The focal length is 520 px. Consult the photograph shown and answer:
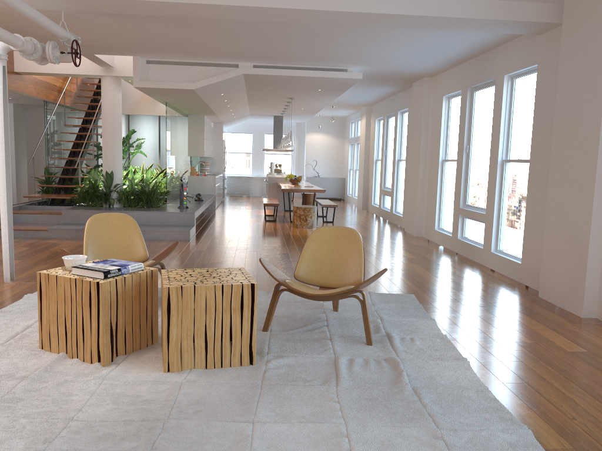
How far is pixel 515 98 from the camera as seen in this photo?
614 centimetres

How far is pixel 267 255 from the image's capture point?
6.88 m

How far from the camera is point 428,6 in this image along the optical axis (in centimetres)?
482

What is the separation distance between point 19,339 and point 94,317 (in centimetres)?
82

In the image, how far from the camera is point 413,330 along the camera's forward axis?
3.95m

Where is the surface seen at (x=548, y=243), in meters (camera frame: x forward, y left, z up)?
(4.97, -2.36, -0.17)

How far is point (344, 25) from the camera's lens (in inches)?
219

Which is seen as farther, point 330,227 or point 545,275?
point 545,275

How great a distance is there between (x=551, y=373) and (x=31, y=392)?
3.00 metres

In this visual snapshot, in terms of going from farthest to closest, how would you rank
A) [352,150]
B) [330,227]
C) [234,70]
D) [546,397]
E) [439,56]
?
1. [352,150]
2. [234,70]
3. [439,56]
4. [330,227]
5. [546,397]

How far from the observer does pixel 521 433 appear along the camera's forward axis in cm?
246

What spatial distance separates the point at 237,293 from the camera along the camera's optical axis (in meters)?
3.11

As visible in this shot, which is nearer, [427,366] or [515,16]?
[427,366]

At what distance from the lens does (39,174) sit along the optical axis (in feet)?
43.1

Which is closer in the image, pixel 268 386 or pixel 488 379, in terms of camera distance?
pixel 268 386

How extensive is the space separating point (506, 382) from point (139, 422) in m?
2.06

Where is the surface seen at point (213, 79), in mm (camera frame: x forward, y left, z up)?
(7769, 1301, 2177)

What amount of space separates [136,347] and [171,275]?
0.54m

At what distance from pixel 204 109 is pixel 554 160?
7.70 m

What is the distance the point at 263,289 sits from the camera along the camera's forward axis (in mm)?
5097

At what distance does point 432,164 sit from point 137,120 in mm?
7821

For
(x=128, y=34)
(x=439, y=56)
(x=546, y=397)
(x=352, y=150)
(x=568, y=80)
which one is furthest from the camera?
(x=352, y=150)

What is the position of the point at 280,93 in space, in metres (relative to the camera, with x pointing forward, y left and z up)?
(9.93, 0.39, 2.52)
